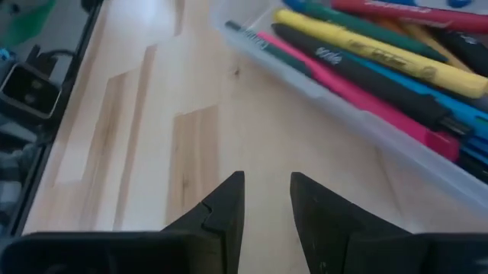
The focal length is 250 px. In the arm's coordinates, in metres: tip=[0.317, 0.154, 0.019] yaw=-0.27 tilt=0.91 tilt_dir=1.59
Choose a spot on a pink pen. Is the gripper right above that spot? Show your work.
Pink pen: pixel (438, 141)
Going straight down, the gripper lands at: (284, 200)
Error right in the picture ~ 0.067 m
Error up in the picture ~ 0.007 m
Picture right, in the arm's axes = (cos(yaw), sin(yaw)) = (cos(-0.27), sin(-0.27)) = (0.964, -0.267)
Picture up, in the arm's axes = (-sin(yaw), cos(yaw)) = (0.267, 0.964)
Move = error right * picture right + error up * picture up = 0.067 * (0.964, -0.267) + 0.007 * (0.267, 0.964) = (0.066, -0.011) m
Target = tip + move = (0.317, 0.154) + (0.066, -0.011) = (0.383, 0.143) m
Distance to move = sqrt(0.066**2 + (-0.011)**2) = 0.067 m
Lined up (within 0.02 m)? 0.067 >= 0.02, so no
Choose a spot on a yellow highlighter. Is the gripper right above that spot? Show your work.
Yellow highlighter: pixel (468, 84)
Going straight down, the gripper lands at: (284, 200)
Error right in the picture ~ 0.086 m
Error up in the picture ~ 0.032 m
Picture right, in the arm's axes = (cos(yaw), sin(yaw)) = (cos(-0.27), sin(-0.27)) = (0.964, -0.267)
Picture up, in the arm's axes = (-sin(yaw), cos(yaw)) = (0.267, 0.964)
Move = error right * picture right + error up * picture up = 0.086 * (0.964, -0.267) + 0.032 * (0.267, 0.964) = (0.091, 0.008) m
Target = tip + move = (0.317, 0.154) + (0.091, 0.008) = (0.408, 0.162) m
Distance to move = sqrt(0.091**2 + 0.008**2) = 0.091 m
Lined up (within 0.02 m)? 0.091 >= 0.02, so no
